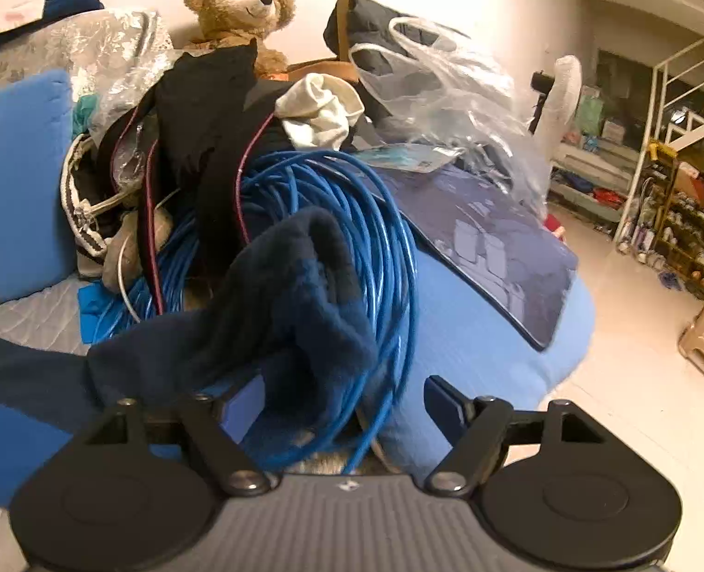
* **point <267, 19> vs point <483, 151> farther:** point <267, 19>
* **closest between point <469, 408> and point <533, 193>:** point <469, 408>
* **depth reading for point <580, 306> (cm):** 29.9
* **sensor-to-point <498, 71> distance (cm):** 46.8
